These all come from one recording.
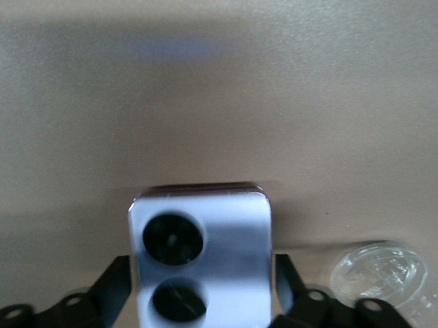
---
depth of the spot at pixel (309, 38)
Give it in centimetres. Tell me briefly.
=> Somewhere near 12 cm.
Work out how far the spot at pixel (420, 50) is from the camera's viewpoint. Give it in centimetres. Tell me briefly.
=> Around 12 cm.
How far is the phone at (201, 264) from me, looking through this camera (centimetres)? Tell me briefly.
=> Looks like 14 cm.
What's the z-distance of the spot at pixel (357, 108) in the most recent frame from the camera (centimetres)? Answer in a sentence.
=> I'd say 13 cm.
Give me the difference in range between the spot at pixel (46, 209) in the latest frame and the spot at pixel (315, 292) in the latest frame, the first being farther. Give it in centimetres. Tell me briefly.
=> By about 5 cm.
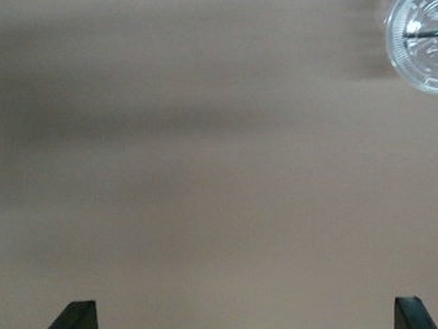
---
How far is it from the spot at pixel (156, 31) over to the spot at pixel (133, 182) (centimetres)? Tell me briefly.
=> 18 cm or so.
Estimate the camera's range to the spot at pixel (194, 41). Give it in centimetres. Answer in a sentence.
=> It's 53 cm away.
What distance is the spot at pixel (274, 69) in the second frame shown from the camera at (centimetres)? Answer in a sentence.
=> I'd estimate 53 cm.
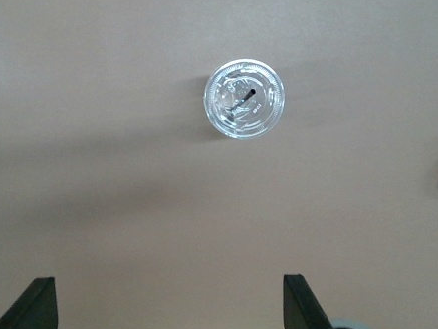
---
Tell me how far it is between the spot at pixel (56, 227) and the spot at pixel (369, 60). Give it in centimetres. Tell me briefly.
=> Approximately 57 cm.
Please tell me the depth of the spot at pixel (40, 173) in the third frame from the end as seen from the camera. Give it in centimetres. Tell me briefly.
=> Somewhere near 15 cm.
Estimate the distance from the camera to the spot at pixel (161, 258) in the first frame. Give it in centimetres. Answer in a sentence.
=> It's roughly 14 cm from the lens.
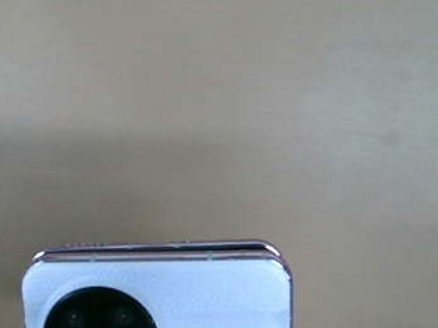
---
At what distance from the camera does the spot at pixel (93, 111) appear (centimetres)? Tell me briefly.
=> About 38 cm from the camera.
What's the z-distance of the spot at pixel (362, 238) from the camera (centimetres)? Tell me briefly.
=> 38 cm.
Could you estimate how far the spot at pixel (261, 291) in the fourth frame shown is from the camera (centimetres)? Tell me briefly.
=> About 12 cm.
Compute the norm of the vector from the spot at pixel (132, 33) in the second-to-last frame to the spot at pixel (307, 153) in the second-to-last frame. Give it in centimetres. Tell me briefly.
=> Best guess: 34 cm.
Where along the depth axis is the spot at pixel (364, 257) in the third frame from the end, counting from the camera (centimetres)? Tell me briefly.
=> 61 cm or so.
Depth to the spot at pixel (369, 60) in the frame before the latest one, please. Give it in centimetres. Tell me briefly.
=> Close to 60 cm.
